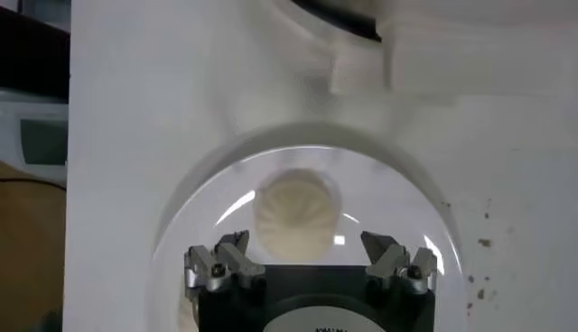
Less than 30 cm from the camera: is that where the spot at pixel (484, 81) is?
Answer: yep
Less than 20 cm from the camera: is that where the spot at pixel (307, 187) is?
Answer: nope
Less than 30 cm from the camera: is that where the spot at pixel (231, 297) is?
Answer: yep
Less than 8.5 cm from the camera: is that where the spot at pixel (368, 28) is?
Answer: nope
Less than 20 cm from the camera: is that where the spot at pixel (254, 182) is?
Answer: nope
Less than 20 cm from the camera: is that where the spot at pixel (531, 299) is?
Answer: nope
